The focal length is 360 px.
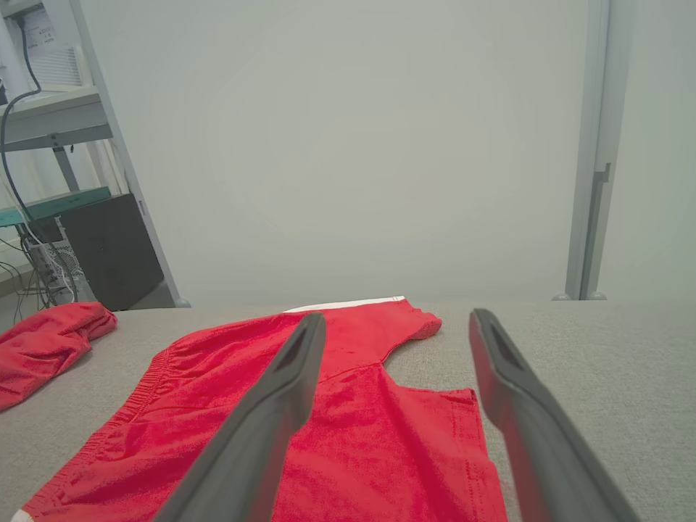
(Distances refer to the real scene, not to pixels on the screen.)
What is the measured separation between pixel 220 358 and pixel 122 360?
139 millimetres

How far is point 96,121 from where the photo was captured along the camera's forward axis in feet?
2.98

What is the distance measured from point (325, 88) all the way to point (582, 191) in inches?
20.44

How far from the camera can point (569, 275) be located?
678 mm

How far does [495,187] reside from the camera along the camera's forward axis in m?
0.67

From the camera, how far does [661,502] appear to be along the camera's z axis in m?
0.17

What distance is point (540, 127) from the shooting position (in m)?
0.62

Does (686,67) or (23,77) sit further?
(23,77)

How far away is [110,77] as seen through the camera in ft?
2.71

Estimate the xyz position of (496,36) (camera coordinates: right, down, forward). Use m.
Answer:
(0.249, -0.378, 0.597)

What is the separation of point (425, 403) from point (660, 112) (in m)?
0.66

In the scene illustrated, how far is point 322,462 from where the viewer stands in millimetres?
236

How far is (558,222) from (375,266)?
38.2 centimetres

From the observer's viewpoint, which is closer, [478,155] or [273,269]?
[478,155]

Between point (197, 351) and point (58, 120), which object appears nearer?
point (197, 351)

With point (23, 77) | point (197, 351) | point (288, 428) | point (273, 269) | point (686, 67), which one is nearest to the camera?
point (288, 428)

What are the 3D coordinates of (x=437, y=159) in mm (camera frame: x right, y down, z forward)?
(172, -195, 685)

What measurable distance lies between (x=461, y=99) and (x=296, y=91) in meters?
0.31

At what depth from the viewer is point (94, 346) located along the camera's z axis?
487mm

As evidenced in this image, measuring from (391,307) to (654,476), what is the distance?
312 mm

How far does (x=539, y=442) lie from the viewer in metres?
0.06

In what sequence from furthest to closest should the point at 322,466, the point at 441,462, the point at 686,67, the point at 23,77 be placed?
the point at 23,77, the point at 686,67, the point at 322,466, the point at 441,462

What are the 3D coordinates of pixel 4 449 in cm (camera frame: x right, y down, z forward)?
(-29.7, 16.3, 31.9)
